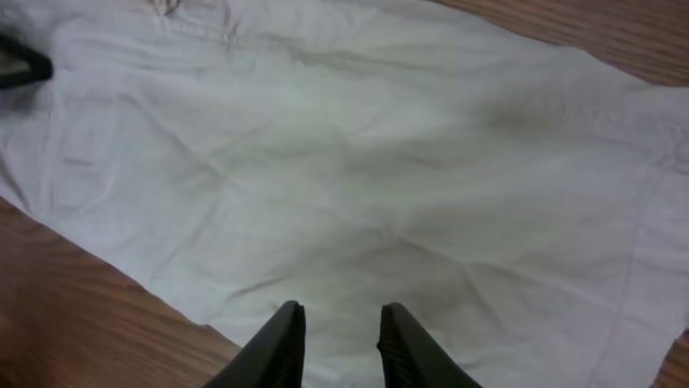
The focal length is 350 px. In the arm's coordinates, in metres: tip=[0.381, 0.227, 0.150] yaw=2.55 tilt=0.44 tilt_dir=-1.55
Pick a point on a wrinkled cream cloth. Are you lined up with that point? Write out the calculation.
Wrinkled cream cloth: at (355, 162)
Spot straight below the gripper: (400, 226)
Offset right in the picture ≈ -0.032 m
Offset up in the picture ≈ 0.045 m
Picture right, in the arm's axes = (cos(yaw), sin(yaw)) = (cos(2.55), sin(2.55)) = (-0.830, 0.558)
Picture up, in the arm's axes = (-sin(yaw), cos(yaw)) = (-0.558, -0.830)
Move = offset right · picture right + offset up · picture up = -0.032 · (-0.830, 0.558) + 0.045 · (-0.558, -0.830) = (0.001, -0.055) m
New position = tip + move = (0.381, 0.227) + (0.001, -0.055) = (0.382, 0.172) m
Length of the move = √(0.001² + (-0.055)²) = 0.055 m
Lined up (within 0.02 m)? 0.055 ≥ 0.02, so no
